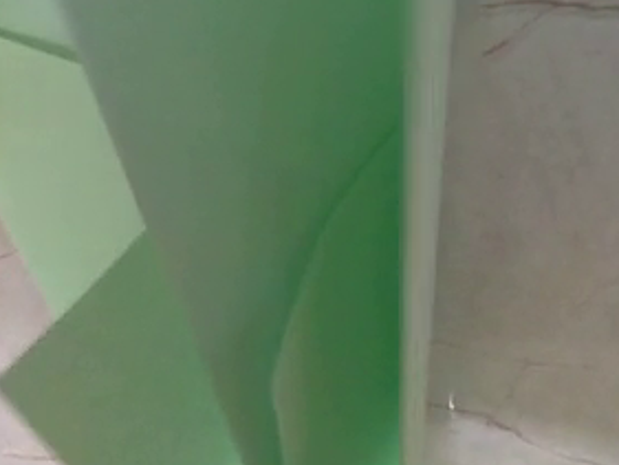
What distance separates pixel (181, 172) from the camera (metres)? Approx. 0.111 m.
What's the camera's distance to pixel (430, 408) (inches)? Approx. 4.4 in.
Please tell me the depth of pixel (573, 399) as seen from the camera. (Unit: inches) Approx. 4.2 in.
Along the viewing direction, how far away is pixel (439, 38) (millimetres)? Approx. 98 mm.
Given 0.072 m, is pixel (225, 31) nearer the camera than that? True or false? False.
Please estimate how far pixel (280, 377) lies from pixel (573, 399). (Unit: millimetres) Approx. 36 mm.
